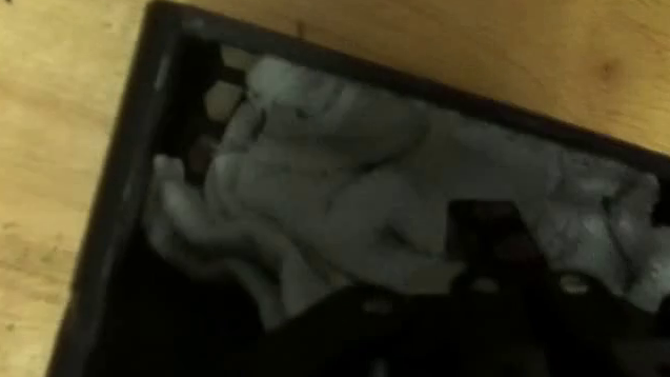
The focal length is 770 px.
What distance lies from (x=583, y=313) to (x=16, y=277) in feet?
0.645

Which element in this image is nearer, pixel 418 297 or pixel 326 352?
pixel 326 352

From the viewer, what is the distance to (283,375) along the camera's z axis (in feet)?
0.342

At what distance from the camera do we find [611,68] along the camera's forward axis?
0.269 metres

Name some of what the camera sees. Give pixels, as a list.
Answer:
- grey towel (342,174)
- small black basket (510,116)

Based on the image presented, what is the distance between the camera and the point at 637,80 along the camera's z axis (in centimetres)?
27.1

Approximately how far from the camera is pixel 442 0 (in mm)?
254

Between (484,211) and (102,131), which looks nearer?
(484,211)

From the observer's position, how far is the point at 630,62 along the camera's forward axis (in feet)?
0.883

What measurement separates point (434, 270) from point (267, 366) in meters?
0.077

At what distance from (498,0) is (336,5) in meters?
0.055

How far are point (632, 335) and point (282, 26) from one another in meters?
0.168

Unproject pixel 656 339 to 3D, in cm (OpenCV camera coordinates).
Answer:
(4.3, 2.0, 10.5)

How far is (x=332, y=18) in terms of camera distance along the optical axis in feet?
0.819

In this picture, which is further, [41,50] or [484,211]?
[41,50]

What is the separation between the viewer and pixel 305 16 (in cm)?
24.8

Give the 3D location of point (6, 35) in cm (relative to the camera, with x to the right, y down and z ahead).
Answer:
(-10.1, -4.7, 23.6)

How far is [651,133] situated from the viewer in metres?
0.277
